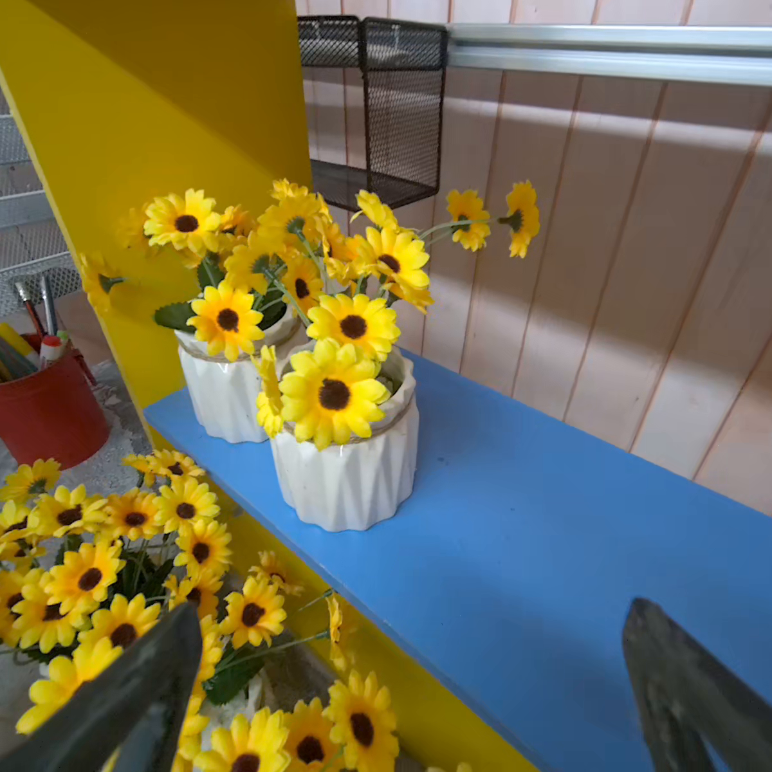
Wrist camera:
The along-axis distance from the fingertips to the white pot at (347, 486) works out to one hundred twenty-nine millimetres.
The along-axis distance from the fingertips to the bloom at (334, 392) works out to seventy-six millimetres.
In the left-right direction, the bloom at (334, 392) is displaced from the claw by thirty-one millimetres left.
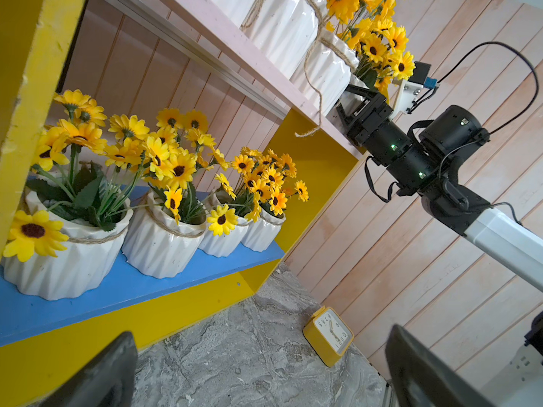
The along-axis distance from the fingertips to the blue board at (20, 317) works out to eighty millimetres.
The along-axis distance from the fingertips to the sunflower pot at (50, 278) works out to one hundred millimetres.
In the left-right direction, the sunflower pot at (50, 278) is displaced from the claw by one hundred eighty millimetres left.
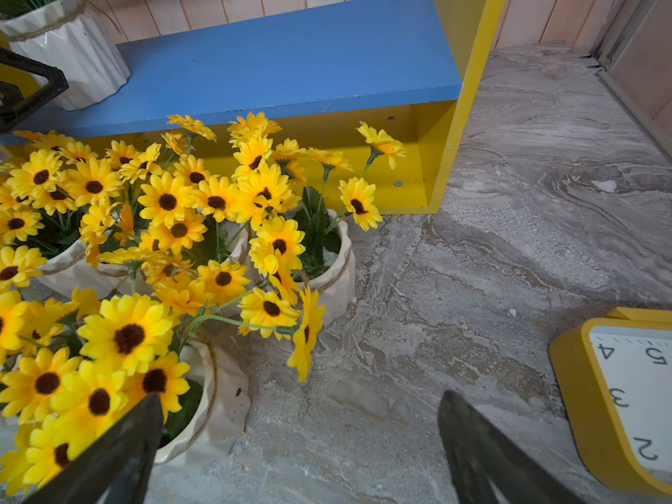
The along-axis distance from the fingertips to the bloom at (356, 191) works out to one hundred thirty-eight millimetres.
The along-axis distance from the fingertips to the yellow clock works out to eighty-one millimetres.
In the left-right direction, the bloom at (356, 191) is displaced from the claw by thirty-seven millimetres right.
